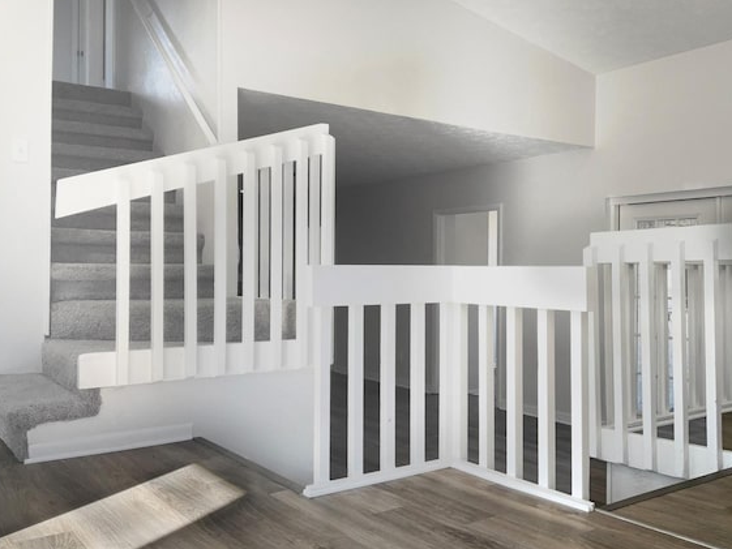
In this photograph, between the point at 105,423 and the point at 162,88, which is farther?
the point at 162,88

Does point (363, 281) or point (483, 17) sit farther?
point (483, 17)

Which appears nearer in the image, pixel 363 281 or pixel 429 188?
pixel 363 281

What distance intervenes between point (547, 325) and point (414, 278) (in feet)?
1.61

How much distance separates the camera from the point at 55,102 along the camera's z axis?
5.06 metres

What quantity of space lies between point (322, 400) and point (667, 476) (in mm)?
1764

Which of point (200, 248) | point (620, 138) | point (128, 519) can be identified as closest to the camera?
point (128, 519)

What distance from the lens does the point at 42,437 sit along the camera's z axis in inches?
106

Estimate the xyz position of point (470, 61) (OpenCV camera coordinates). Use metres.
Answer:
(0.72, -1.47, 4.82)

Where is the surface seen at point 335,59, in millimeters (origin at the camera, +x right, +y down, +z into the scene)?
(-179, -1287, 4178)

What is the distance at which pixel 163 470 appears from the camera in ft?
8.40

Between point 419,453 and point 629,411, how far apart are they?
154 centimetres

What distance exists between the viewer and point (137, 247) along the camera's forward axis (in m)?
3.88

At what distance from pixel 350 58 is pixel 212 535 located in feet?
10.2

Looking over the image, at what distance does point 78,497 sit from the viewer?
2.26 meters

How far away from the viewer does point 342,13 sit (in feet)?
13.8

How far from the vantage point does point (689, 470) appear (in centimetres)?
300

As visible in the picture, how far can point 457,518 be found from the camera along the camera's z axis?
2018mm

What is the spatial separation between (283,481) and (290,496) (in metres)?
0.16

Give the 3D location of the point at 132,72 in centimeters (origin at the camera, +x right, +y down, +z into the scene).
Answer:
(-191, -165, 575)

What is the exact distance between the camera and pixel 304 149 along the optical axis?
321 centimetres

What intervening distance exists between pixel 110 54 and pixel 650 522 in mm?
6025

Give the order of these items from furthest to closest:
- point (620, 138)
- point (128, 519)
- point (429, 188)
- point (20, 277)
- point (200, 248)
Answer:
point (429, 188) > point (620, 138) > point (200, 248) > point (20, 277) > point (128, 519)
